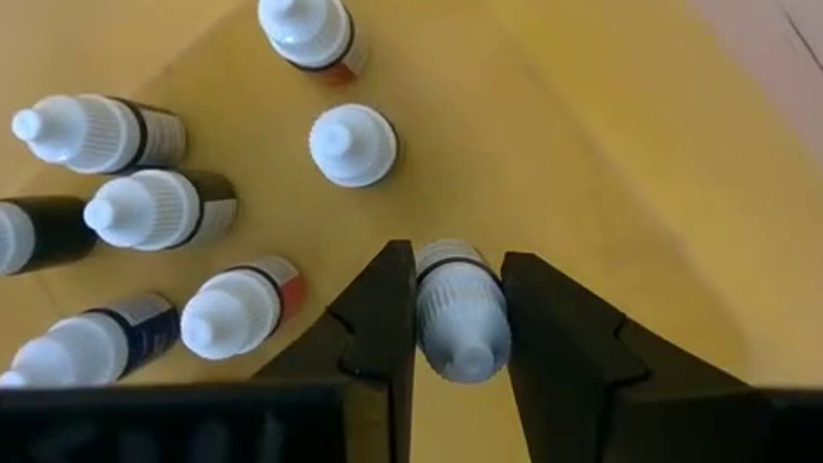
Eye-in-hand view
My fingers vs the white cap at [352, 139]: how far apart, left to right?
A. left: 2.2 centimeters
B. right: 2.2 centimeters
A. left: 2.2 centimeters
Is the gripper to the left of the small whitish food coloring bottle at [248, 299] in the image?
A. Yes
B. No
B. No
